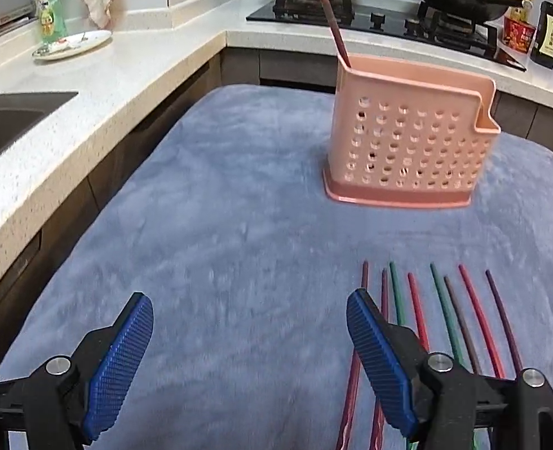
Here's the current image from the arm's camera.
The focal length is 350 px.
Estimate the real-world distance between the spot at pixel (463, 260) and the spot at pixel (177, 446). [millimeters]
310

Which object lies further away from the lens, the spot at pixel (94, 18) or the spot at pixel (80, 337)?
spot at pixel (94, 18)

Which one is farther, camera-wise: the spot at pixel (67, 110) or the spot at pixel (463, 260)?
spot at pixel (67, 110)

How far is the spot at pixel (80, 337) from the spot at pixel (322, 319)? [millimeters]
198

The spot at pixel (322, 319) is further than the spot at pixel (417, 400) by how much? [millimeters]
205

